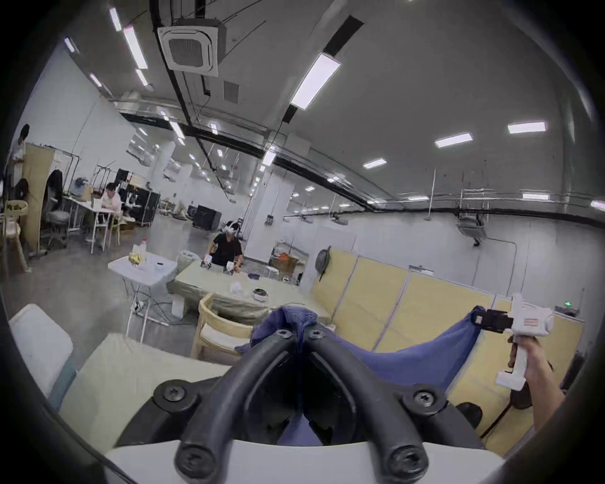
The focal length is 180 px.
Operator: For this image, determine the depth of the spot at 288,233. Use cm. Number only.
Robot: 773
Operator: In three-dimensional space, how far apart are the spot at 417,325 and the spot at 400,108 in cm? Number only.
Robot: 488
Operator: If I'm looking through this camera, how far away is the spot at 308,99 in cm? Number only.
Robot: 216
Operator: is the spot at 404,314 nearer to camera compared to the spot at 177,346
Robot: No
